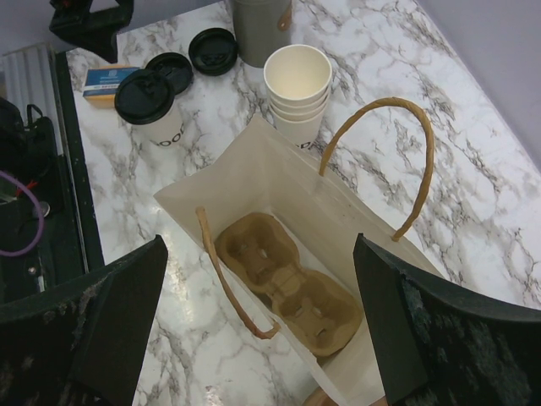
In the left-right direction, the black lid at (145, 95) is displaced from the claw by 7.0 inches to the left.
The forward offset of the paper bag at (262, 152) from the gripper's fingertips along the gripper's pointing direction is 6.5 inches.
